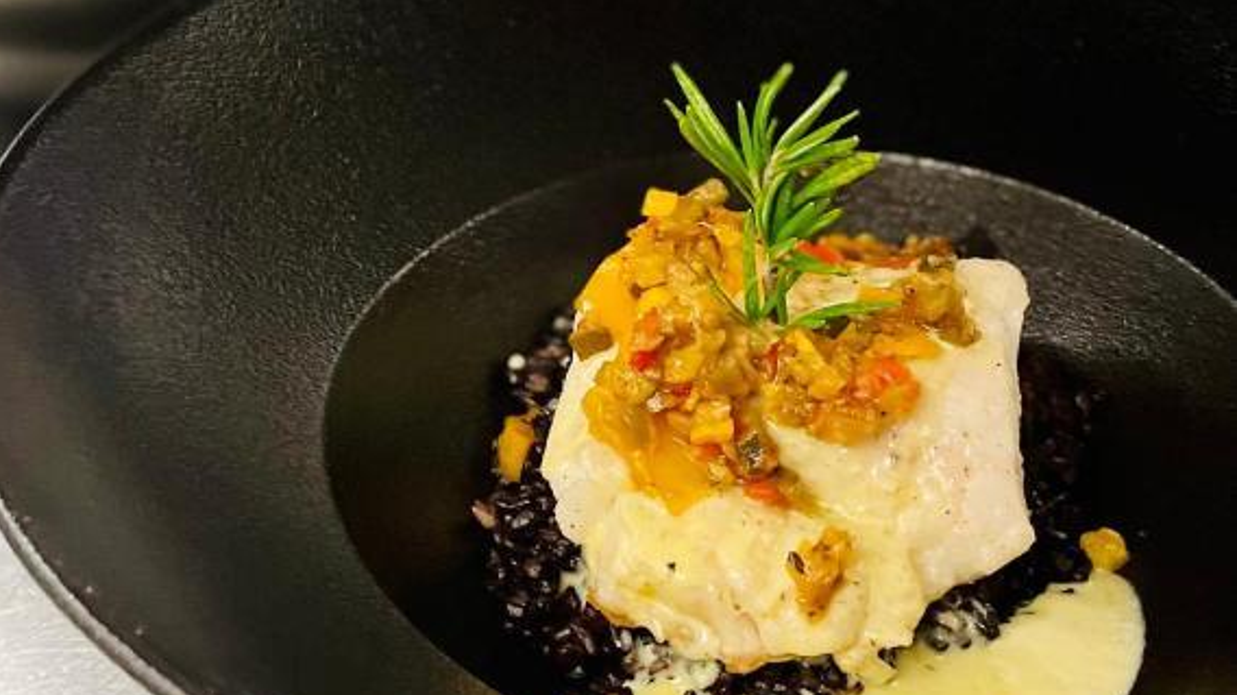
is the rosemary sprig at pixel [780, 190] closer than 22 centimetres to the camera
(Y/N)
N

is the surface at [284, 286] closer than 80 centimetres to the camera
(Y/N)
Y

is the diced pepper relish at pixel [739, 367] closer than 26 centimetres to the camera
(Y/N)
N

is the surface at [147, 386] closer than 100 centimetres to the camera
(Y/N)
Y

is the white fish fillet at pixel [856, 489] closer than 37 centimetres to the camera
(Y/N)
N

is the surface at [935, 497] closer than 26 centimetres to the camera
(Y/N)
N

